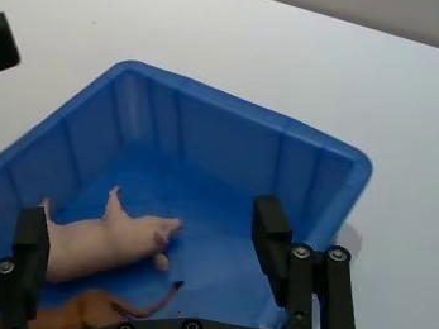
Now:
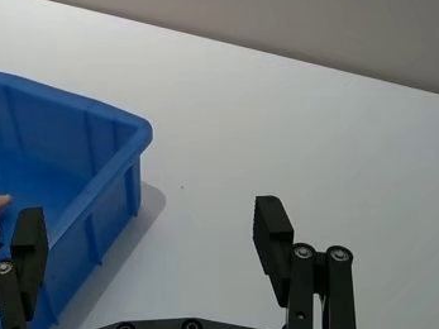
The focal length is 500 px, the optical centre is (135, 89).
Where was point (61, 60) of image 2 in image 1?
[211, 49]
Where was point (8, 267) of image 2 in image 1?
on the gripper
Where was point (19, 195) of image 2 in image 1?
[189, 219]
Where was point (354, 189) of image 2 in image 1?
out of view
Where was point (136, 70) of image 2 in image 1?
[301, 67]
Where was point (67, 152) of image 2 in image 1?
[243, 171]
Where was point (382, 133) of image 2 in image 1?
out of view
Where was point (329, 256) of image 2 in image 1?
on the gripper
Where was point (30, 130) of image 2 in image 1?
[199, 141]
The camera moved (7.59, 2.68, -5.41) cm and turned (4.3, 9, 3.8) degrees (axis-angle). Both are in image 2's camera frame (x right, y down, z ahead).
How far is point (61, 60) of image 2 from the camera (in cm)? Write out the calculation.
Match in image 1: (211, 49)
Lens distortion: small
Corrected for the turn = (211, 49) rotated by (-4.3, -9, -3.8) degrees = (130, 85)
Disparity in x = 130 - 61 = 69 px
Pixels from centre = 130 - 135 = -5 px
Depth = (focal length · move right - pixels from centre · move ahead) / disparity = (500 · 7.59 - (-5) · (-5.41)) / 69 = (3795 - 27.05) / 69 = 3767.95 / 69 = 54.6 cm
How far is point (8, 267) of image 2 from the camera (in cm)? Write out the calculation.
Match in image 1: it moves with the camera, so can't triangulate
Depth by eye ≈ 14.7 cm
